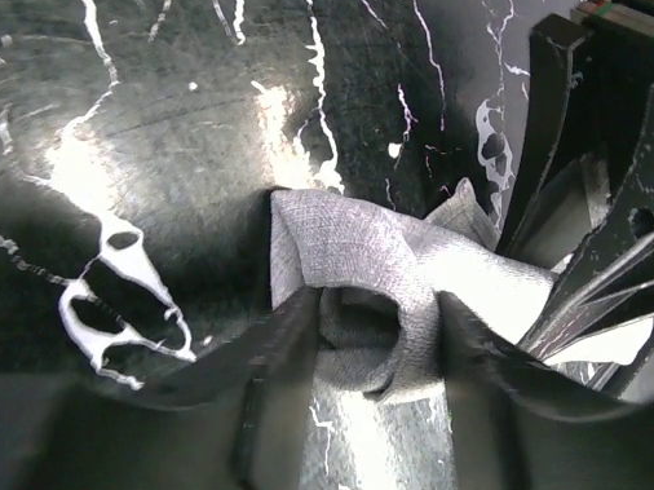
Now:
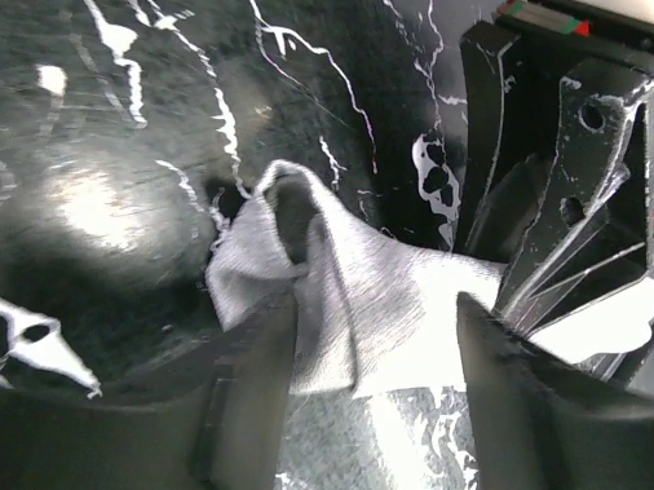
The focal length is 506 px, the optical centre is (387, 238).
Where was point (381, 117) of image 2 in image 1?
[453, 74]
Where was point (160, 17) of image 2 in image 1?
out of view
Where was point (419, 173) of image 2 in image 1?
[479, 138]
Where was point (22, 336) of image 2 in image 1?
[109, 242]
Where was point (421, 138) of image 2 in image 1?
[485, 103]
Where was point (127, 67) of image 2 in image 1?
out of view
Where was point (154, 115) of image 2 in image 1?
[253, 33]
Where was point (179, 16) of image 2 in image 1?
out of view
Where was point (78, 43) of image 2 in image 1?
out of view
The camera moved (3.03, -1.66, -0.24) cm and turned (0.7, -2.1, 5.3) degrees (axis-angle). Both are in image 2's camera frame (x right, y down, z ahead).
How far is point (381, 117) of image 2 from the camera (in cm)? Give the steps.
Same point in image 1: (453, 74)
Lens distortion: small
Without the rotation = (453, 74) rotated by (-0.7, 2.1, -5.3) degrees = (456, 74)
Disparity in x = 456 - 381 = 75 px
Pixels from centre = 456 - 387 = 69 px
Depth = (focal length × move right - pixels from centre × move ahead) / disparity = (506 × 3.03 - 69 × (-0.24)) / 75 = (1533.18 - (-16.56)) / 75 = 1549.74 / 75 = 20.7 cm
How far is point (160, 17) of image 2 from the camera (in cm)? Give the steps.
Same point in image 1: out of view, so can't triangulate
Estimated depth ≈ 14.6 cm
